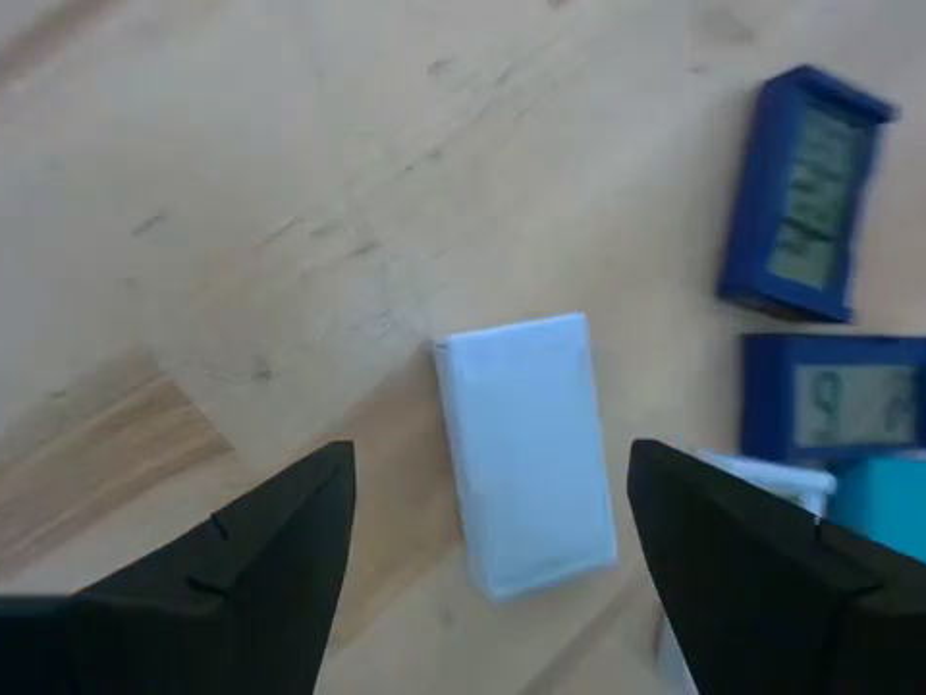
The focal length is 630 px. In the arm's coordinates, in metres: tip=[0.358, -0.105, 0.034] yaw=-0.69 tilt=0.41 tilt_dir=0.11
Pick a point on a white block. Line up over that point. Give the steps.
White block: pixel (516, 369)
Going straight down, the gripper lands at: (443, 429)
Error right in the image ≈ 0.015 m
Error up in the image ≈ 0.014 m
Image right, in the arm's axes = (cos(yaw), sin(yaw)) = (cos(-0.69), sin(-0.69)) = (0.771, -0.637)
Image up, in the arm's axes = (-sin(yaw), cos(yaw)) = (0.637, 0.771)
Move = error right × image right + error up × image up = 0.015 × (0.771, -0.637) + 0.014 × (0.637, 0.771) = (0.020, 0.001) m
Target = tip + move = (0.358, -0.105) + (0.020, 0.001) = (0.378, -0.104) m
Distance to move = √(0.020² + 0.001²) = 0.02002 m
Already lined up (within 0.02 m)? 0.02002 ≥ 0.02, so no
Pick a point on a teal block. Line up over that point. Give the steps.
Teal block: pixel (896, 499)
Going straight down, the gripper lands at: (443, 429)
Error right in the image ≈ 0.130 m
Error up in the image ≈ -0.026 m
Image right, in the arm's axes = (cos(yaw), sin(yaw)) = (cos(-0.69), sin(-0.69)) = (0.771, -0.637)
Image up, in the arm's axes = (-sin(yaw), cos(yaw)) = (0.637, 0.771)
Move = error right × image right + error up × image up = 0.130 × (0.771, -0.637) + (-0.026) × (0.637, 0.771) = (0.084, -0.103) m
Target = tip + move = (0.358, -0.105) + (0.084, -0.103) = (0.442, -0.208) m
Distance to move = √(0.084² + (-0.103)²) = 0.133 m
Already lined up (within 0.02 m)? 0.133 ≥ 0.02, so no
